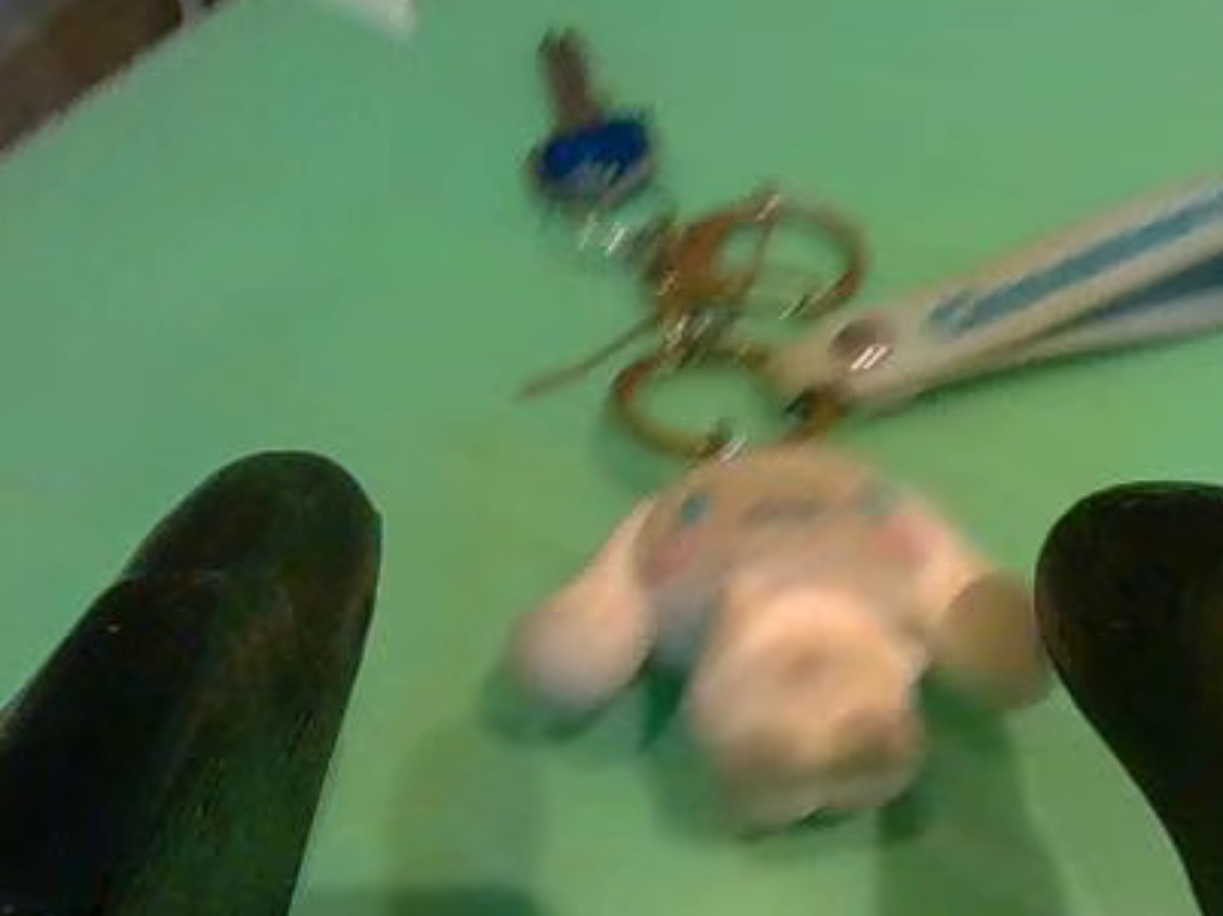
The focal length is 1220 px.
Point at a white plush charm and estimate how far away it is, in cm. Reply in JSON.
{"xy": [792, 579], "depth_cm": 12.3}
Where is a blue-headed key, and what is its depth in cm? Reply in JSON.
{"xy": [594, 159], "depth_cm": 19.6}
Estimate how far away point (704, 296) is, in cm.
18.1
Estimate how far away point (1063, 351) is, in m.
0.166
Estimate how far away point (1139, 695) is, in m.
0.089
